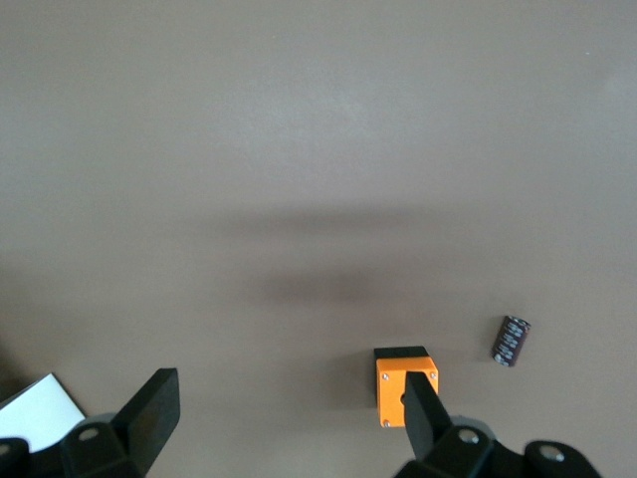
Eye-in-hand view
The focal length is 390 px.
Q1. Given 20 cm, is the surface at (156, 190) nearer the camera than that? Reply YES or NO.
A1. NO

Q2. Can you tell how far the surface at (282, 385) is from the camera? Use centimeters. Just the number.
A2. 54.7

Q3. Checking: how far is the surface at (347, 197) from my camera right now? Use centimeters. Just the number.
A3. 49.1

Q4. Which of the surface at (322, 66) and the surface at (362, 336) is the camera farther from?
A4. surface at (362, 336)

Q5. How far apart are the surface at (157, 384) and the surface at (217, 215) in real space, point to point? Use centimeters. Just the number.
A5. 37.9

